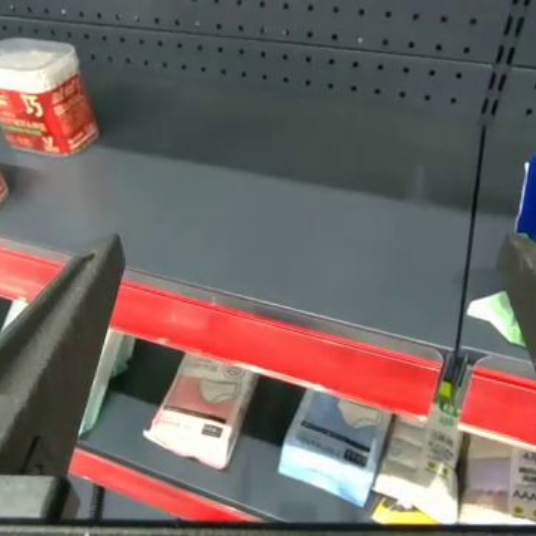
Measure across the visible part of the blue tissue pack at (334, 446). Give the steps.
True size ≈ 11.8 cm
Endpoints: (289, 431), (378, 461)
Size in pixels = √((378 - 289)² + (461 - 431)²) = 94 px
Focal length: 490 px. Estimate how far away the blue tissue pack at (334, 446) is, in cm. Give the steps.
Distance from the camera = focal length · true size / size in pixels = 490 · 11.8 / 94 = 61.5 cm
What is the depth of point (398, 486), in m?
0.604
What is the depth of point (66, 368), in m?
0.095
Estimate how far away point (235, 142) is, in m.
0.460
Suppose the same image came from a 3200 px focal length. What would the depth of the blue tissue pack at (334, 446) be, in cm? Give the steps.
Distance from the camera = focal length · true size / size in pixels = 3200 · 11.8 / 94 = 401.7 cm
